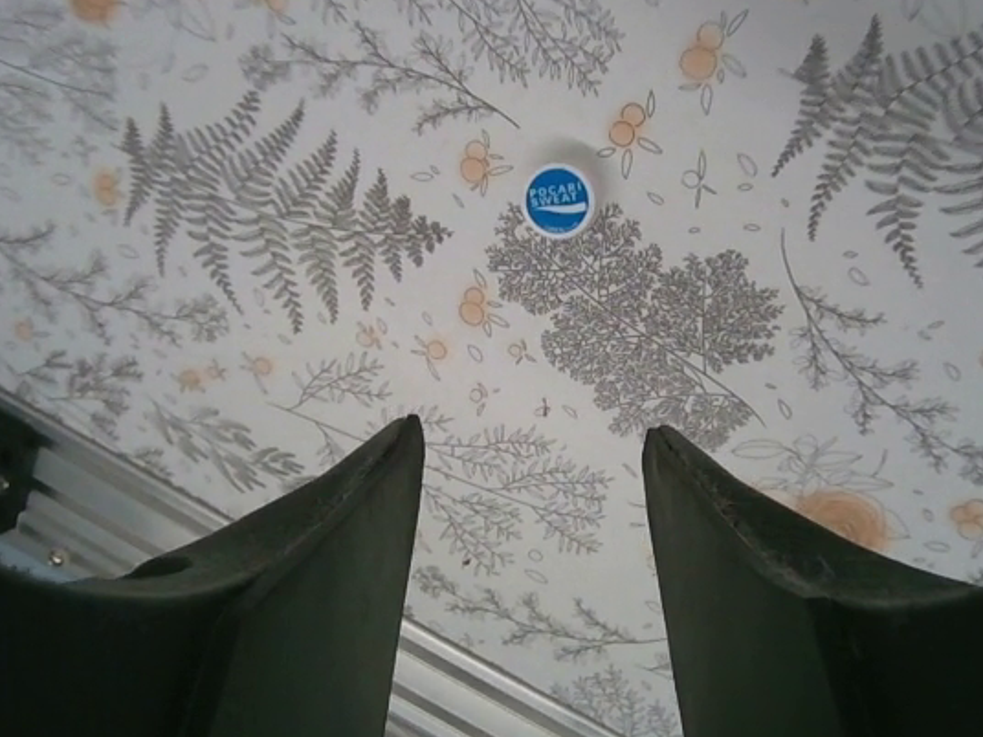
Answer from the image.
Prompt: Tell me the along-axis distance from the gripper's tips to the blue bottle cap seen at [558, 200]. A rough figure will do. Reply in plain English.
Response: Only counting the approach direction, the blue bottle cap seen at [558, 200] is forward of the fingertip plane by 5 inches.

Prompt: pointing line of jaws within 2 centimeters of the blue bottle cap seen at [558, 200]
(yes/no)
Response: No

